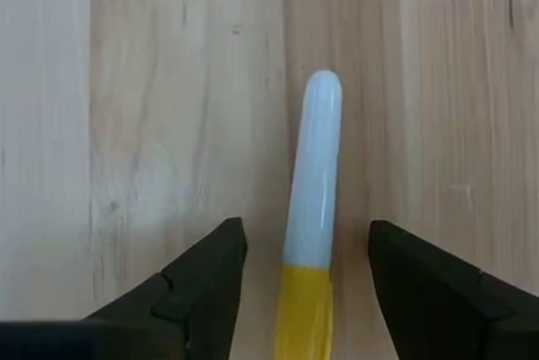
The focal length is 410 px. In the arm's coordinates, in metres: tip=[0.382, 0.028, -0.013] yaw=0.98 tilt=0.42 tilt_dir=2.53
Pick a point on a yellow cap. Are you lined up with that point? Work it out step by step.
Yellow cap: at (303, 328)
Spot straight below the gripper: (309, 241)
Gap right in the image ≈ -0.002 m
Gap up in the image ≈ -0.020 m
Image right, in the arm's axes = (cos(yaw), sin(yaw)) = (cos(0.98), sin(0.98)) = (0.557, 0.830)
Image up, in the arm's axes = (-sin(yaw), cos(yaw)) = (-0.830, 0.557)
Move = gap right · image right + gap up · image up = -0.002 · (0.557, 0.830) + (-0.020) · (-0.830, 0.557) = (0.015, -0.013) m
Target = tip + move = (0.382, 0.028) + (0.015, -0.013) = (0.397, 0.015) m
Length of the move = √(0.015² + (-0.013)²) = 0.01985 m
Lined up (within 0.02 m)? 0.01985 < 0.02, so yes
